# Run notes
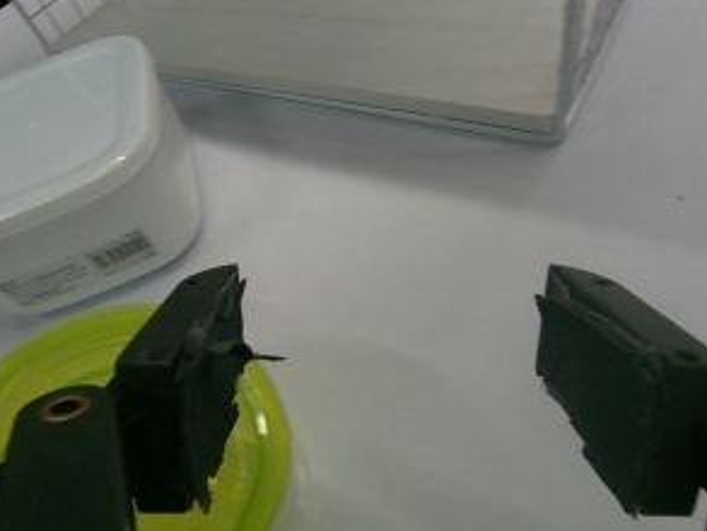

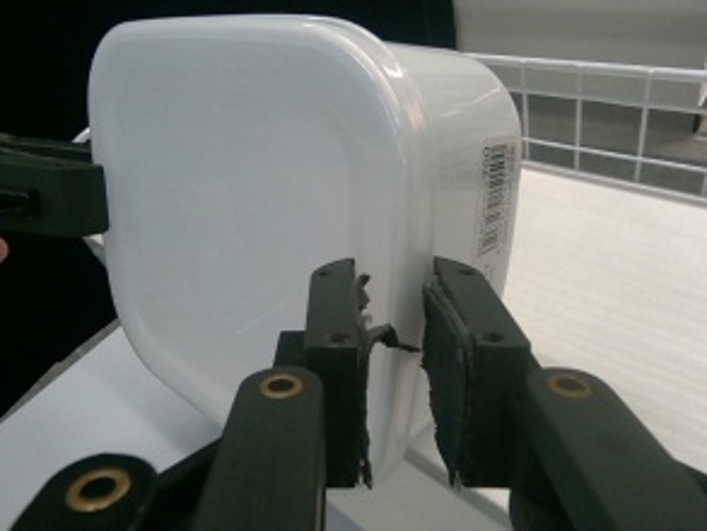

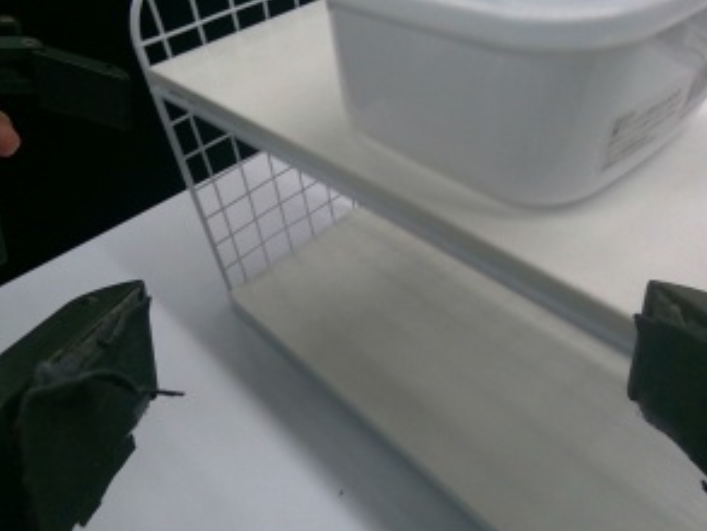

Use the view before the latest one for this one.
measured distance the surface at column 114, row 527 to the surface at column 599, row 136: 178 cm.
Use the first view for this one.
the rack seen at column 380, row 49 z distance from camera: 29 cm.
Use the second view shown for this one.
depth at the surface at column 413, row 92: 10 cm.
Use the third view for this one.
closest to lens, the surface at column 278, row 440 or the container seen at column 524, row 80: The container seen at column 524, row 80.
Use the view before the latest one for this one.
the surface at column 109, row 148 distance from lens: 18 cm.
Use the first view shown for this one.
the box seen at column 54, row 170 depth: 21 cm.
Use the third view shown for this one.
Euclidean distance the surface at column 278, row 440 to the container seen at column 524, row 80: 28 cm.
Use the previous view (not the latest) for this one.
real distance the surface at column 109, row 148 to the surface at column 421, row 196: 12 cm.
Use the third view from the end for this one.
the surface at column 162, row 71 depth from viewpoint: 35 cm.
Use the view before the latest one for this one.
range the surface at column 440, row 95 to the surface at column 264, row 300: 8 cm.
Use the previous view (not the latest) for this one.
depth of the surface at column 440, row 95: 11 cm.
